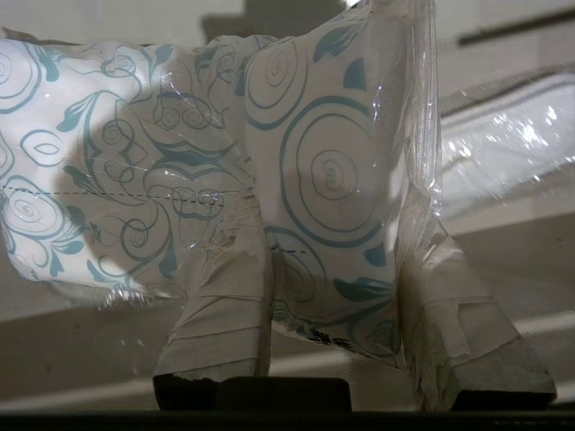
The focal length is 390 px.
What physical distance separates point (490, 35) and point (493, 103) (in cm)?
6.5

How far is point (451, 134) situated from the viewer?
363mm

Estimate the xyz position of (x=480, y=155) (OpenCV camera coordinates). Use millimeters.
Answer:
(190, -59, 374)

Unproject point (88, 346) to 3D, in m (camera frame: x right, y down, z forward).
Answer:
(-0.241, 0.159, 0.473)

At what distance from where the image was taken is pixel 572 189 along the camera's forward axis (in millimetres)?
423

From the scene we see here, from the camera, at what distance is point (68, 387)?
422 millimetres

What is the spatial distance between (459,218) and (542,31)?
19.9 centimetres

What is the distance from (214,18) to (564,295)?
0.414 m

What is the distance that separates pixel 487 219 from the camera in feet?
1.470

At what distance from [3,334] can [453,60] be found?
671 mm

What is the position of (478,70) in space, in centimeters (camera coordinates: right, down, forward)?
(18.8, -14.2, 37.3)

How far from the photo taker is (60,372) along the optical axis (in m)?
0.449

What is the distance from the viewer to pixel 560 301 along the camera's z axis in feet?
1.119

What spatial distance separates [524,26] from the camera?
0.353 meters

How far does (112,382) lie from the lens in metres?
0.408

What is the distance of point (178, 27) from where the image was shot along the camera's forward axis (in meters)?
0.367

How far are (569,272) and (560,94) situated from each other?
170 millimetres

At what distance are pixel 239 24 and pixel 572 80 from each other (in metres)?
0.308
